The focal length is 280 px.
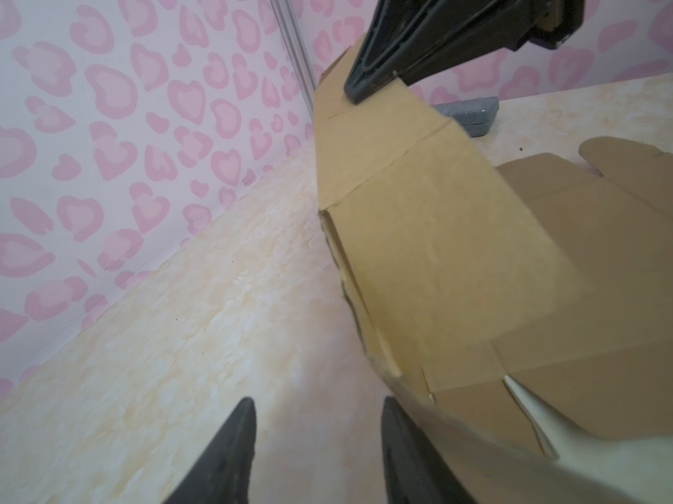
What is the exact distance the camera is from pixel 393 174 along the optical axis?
0.360ft

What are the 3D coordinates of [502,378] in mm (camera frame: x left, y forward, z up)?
(-100, 178, -72)

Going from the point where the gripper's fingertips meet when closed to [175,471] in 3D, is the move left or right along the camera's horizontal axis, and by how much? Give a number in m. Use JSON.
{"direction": "left", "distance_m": 0.115}

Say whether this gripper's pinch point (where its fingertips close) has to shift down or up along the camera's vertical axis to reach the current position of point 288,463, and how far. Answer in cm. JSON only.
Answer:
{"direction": "down", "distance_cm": 8.1}

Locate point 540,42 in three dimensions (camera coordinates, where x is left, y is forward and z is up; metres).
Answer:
(-0.105, 0.154, 0.102)

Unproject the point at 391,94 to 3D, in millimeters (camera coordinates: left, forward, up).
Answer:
(-26, 137, 71)

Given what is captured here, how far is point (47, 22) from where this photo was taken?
0.36 m

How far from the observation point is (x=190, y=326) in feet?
1.07

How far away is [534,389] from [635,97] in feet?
1.29

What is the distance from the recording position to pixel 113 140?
43.5 centimetres

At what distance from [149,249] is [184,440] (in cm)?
37.9

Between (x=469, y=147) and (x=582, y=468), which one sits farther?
(x=582, y=468)

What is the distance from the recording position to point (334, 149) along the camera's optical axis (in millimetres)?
141

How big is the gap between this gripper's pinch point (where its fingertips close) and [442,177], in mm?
84

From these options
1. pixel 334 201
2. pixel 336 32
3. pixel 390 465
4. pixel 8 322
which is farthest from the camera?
pixel 336 32

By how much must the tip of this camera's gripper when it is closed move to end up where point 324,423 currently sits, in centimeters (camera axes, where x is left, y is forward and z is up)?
(0.2, 10.5, -6.2)

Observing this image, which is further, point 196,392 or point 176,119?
point 176,119

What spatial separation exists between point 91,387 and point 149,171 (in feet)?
1.09

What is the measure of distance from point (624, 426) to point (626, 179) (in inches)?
8.01

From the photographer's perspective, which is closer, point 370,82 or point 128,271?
point 370,82

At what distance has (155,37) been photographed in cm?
46.2

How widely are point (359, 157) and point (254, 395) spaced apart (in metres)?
0.20

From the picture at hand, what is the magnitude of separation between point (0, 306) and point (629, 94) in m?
0.86

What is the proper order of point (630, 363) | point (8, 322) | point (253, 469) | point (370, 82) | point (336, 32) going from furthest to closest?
1. point (336, 32)
2. point (8, 322)
3. point (253, 469)
4. point (630, 363)
5. point (370, 82)

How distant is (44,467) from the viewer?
0.25 m

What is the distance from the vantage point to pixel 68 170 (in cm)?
39.8

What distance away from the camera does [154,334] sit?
1.115ft
